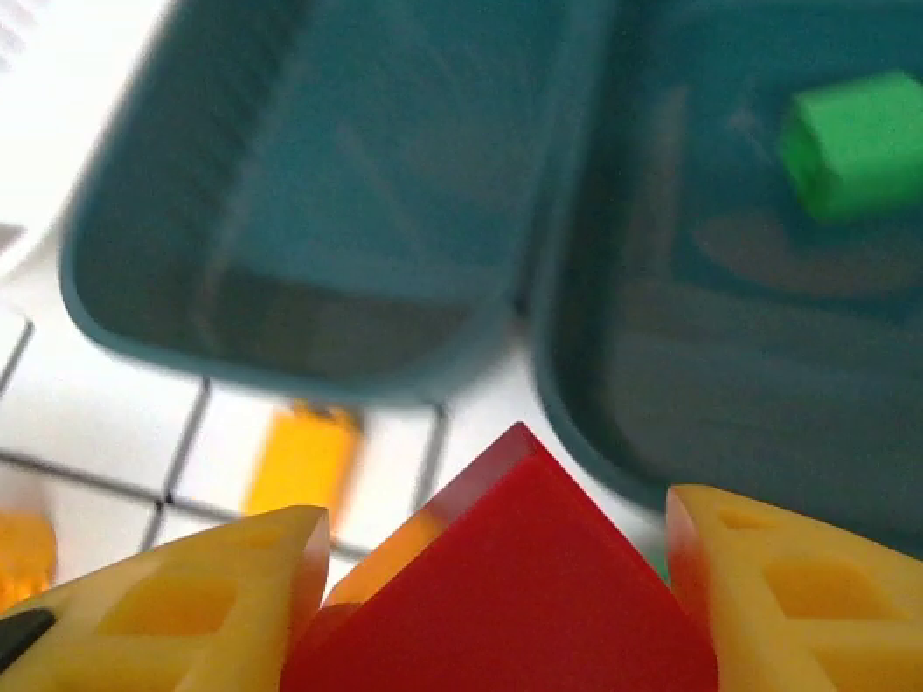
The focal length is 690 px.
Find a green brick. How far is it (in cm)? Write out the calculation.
Location: (869, 145)
Edges: (857, 80), (886, 211)
Span in the image = √((886 − 857)² + (211 − 80)²) = 134 px
Actual span ≈ 4.7 cm
Depth = focal length × actual span ÷ span in the image = 690 × 4.7 ÷ 134 = 24.2 cm
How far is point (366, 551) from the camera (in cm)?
23.8
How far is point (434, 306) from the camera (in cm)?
26.7
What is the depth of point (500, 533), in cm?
7.9
